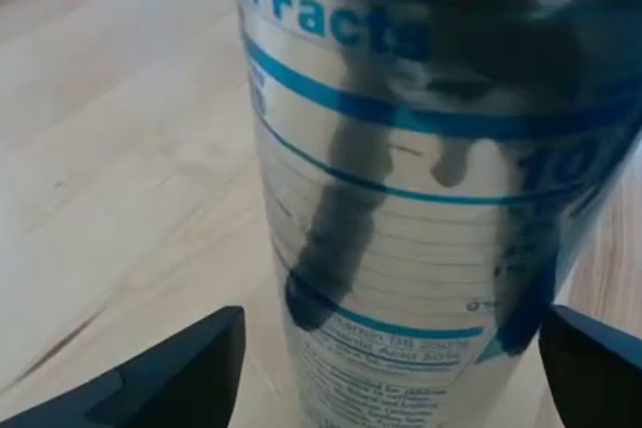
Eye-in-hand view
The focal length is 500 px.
Q: For the fingers to point straight at the can, how much horizontal and vertical travel is needed (cm)?
A: 0.2 centimeters to the right, 5.4 centimeters up
Q: What's the depth of the can in this frame (cm)?
A: 4.8 centimeters
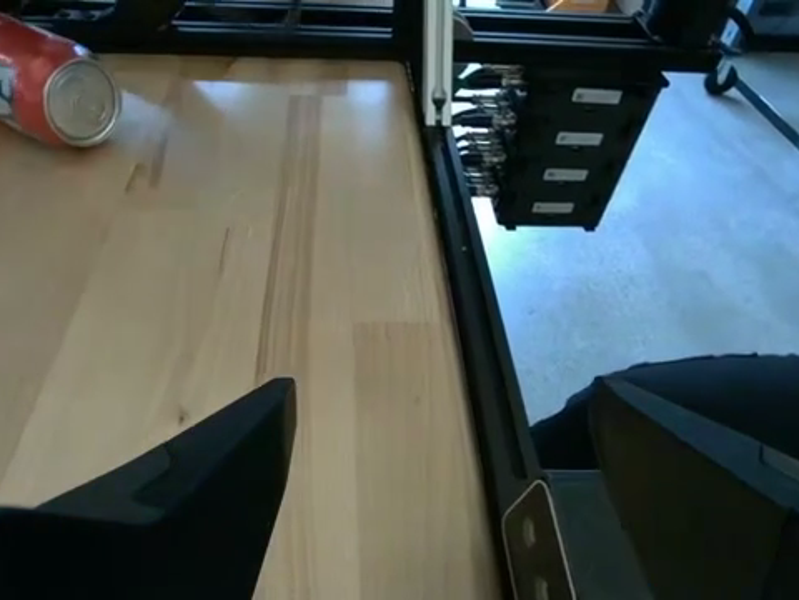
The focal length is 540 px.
Q: For the fingers to point straight at the can, how much horizontal and vertical travel is needed (cm)?
A: 23.6 centimeters to the left, 8.0 centimeters up
Q: What's the depth of the can in this frame (cm)?
A: 32.1 centimeters
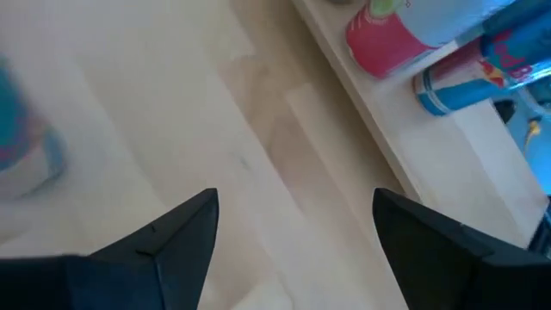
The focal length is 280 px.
Q: For the fingers to point straight at the can located at (502, 61), how much horizontal and vertical travel is needed (cm)?
A: 15.7 centimeters to the right, 4.7 centimeters up
Q: What's the depth of the can located at (502, 61) in this frame (cm)?
A: 20.5 centimeters
